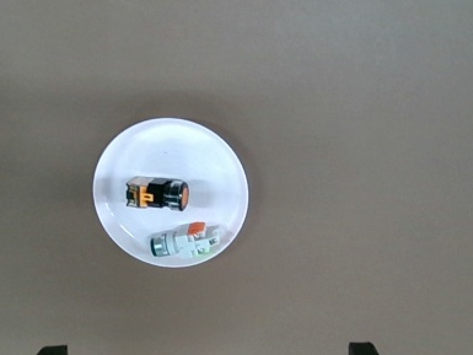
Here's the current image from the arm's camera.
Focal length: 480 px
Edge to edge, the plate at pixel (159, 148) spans 18.3 cm.
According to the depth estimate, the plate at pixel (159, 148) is 56.3 cm from the camera.
